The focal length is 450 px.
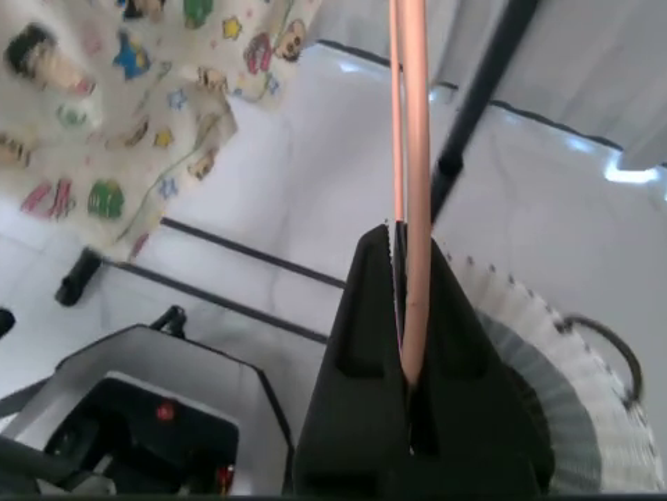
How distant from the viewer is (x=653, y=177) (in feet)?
4.132

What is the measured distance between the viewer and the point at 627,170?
1263 mm

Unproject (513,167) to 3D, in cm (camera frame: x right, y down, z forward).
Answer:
(51.9, -23.9, 127.2)

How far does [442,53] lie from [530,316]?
819 mm

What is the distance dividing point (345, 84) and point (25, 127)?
1.109m

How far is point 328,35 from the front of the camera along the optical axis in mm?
1377

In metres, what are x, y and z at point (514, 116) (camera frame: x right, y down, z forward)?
(0.543, -0.402, 1.319)

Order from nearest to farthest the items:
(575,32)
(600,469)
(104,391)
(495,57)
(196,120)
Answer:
(495,57), (196,120), (600,469), (104,391), (575,32)

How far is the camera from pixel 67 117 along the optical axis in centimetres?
39.8

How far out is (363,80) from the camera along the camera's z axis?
4.515 feet

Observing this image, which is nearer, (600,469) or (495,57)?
(495,57)

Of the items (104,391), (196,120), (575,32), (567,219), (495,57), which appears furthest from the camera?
(567,219)

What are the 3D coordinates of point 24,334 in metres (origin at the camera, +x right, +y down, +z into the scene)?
(-0.725, 0.198, 1.079)

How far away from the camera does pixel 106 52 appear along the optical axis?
15.39 inches

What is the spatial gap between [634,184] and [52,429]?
1524 millimetres

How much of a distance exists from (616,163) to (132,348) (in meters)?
1.356

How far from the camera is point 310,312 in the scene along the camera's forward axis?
1.112 meters

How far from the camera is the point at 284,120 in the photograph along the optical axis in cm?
131.9

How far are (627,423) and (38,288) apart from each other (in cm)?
125.5

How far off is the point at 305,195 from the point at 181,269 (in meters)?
0.372

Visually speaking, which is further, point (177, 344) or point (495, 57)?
point (177, 344)

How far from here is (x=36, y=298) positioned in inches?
43.75

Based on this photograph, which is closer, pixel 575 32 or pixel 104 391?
pixel 104 391
